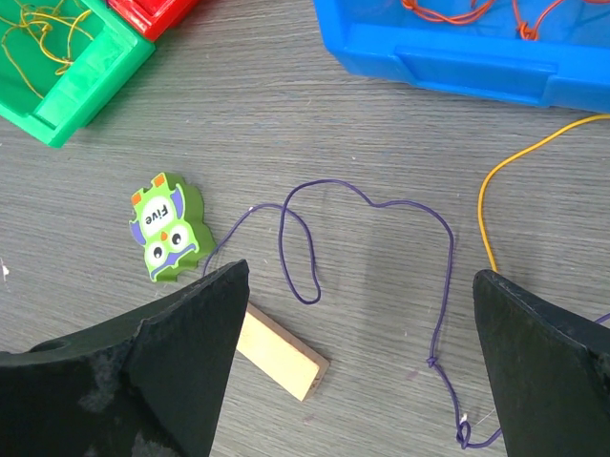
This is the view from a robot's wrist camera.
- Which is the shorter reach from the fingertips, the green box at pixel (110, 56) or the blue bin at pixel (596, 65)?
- The blue bin
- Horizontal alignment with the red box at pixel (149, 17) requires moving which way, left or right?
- Left
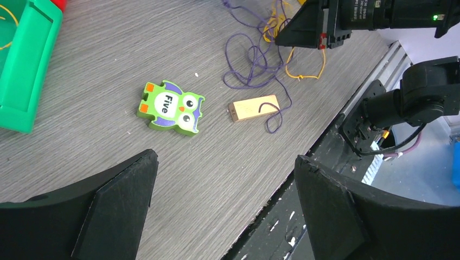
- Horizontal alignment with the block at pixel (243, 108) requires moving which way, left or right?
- Right
